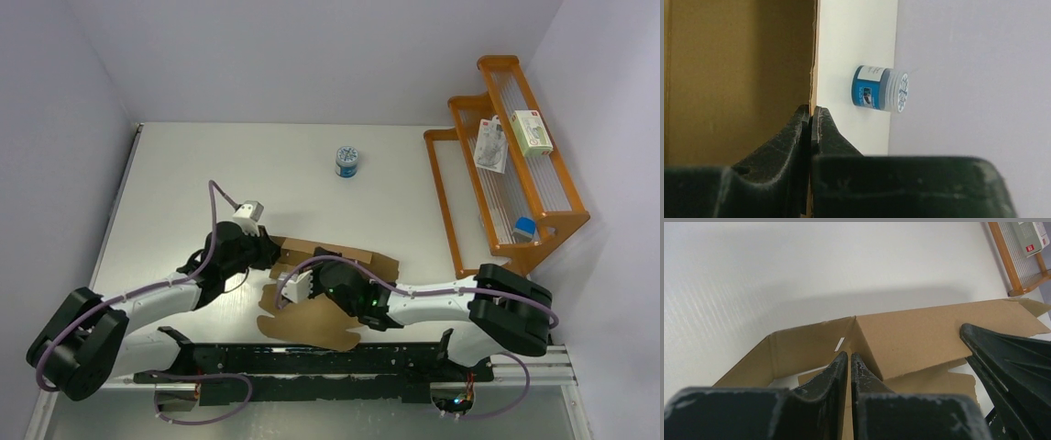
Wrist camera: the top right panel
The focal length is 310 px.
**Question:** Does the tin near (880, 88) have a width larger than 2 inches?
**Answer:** Yes.

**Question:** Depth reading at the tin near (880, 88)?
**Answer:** 17.4 inches.

